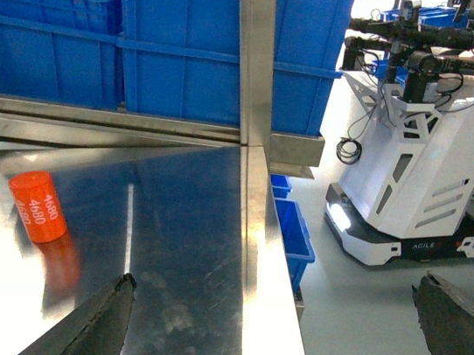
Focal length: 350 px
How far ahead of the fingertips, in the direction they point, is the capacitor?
28.8 centimetres
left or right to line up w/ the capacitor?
left
